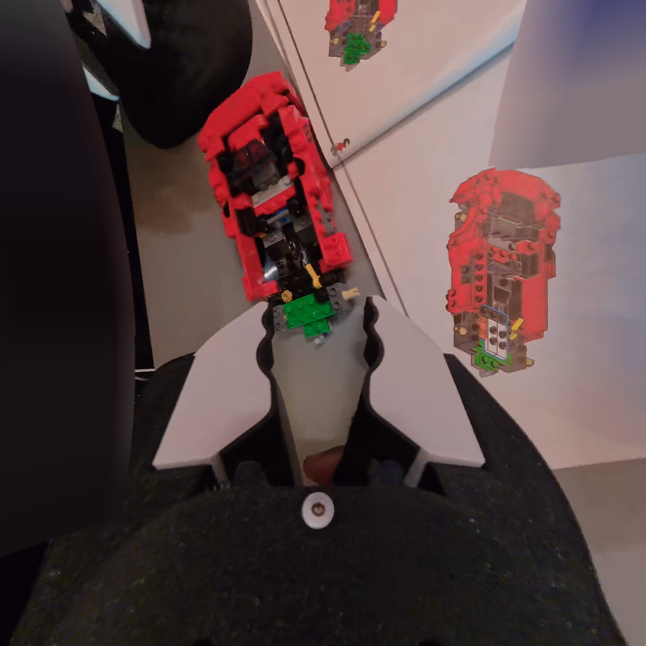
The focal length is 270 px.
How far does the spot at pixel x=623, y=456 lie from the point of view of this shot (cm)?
The spot at pixel x=623, y=456 sits about 11.2 cm away.
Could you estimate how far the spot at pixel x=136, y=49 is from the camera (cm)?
Its depth is about 20.6 cm.
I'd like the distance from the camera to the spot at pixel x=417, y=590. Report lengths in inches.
I'd say 1.6 in.
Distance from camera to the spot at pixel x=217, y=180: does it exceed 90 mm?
yes
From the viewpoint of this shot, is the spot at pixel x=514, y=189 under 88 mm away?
no
